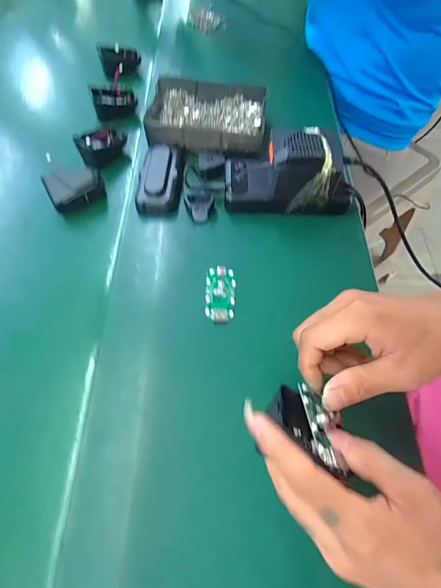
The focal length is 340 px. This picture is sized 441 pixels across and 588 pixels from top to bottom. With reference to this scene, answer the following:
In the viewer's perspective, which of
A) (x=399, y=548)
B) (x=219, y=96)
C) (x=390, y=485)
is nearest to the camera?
(x=399, y=548)

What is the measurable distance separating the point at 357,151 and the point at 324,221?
0.296 m

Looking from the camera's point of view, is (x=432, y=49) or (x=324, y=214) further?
(x=432, y=49)

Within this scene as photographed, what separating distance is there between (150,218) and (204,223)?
6.7 cm

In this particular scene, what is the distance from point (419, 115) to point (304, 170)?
1.268 feet

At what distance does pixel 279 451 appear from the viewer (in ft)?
0.632

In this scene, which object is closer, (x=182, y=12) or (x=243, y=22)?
(x=243, y=22)

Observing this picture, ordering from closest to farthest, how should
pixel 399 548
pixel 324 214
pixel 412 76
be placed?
pixel 399 548 < pixel 324 214 < pixel 412 76

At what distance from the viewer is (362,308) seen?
0.755 feet

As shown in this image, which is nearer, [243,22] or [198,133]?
[198,133]

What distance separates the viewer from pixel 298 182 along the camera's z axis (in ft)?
1.237

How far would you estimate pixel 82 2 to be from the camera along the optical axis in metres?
1.313

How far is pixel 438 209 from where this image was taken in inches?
50.71

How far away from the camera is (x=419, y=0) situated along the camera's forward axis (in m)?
0.497

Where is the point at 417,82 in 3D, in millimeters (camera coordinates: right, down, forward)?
(329, -353, 562)

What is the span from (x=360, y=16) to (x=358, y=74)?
7.7 cm

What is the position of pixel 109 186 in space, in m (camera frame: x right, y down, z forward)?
(-0.150, -0.145, 0.453)

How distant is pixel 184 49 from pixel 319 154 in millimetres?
537

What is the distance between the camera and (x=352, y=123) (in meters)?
0.619

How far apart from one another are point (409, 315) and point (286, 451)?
0.124m

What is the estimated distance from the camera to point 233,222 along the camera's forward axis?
423 millimetres

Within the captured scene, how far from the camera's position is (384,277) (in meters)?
1.132

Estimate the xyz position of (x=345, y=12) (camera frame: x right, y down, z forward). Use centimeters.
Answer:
(19.7, -44.3, 53.0)
